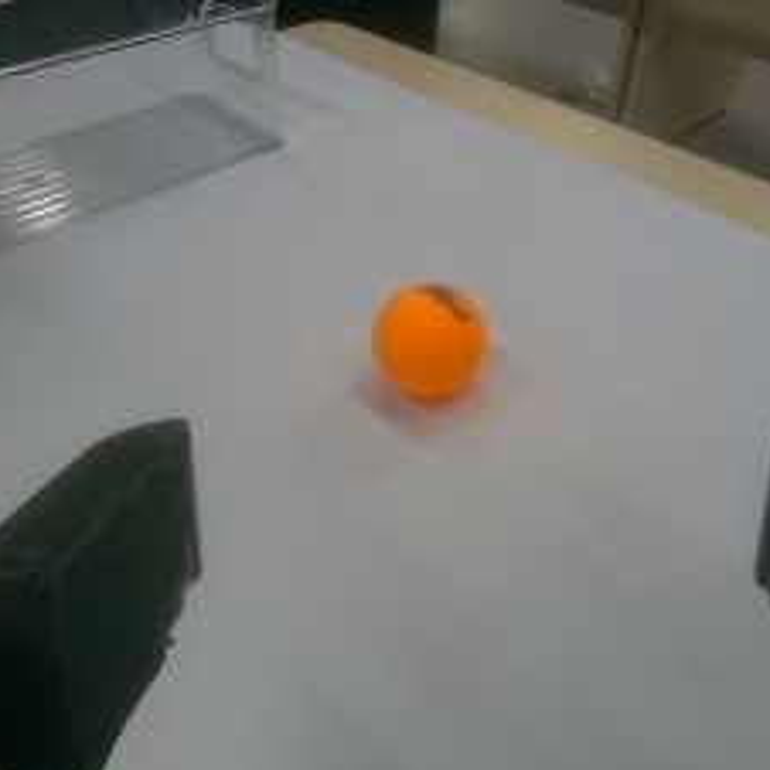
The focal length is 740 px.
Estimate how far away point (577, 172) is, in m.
0.407
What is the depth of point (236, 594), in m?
0.211
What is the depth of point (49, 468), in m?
0.243
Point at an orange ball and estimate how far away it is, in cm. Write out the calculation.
Location: (430, 335)
Edge pixels: (389, 298), (468, 378)
Span in the image = √((468 - 389)² + (378 - 298)²) = 112 px
True span ≈ 3.8 cm
Depth = focal length · true span / span in the image = 740 · 3.8 / 112 = 25.1 cm
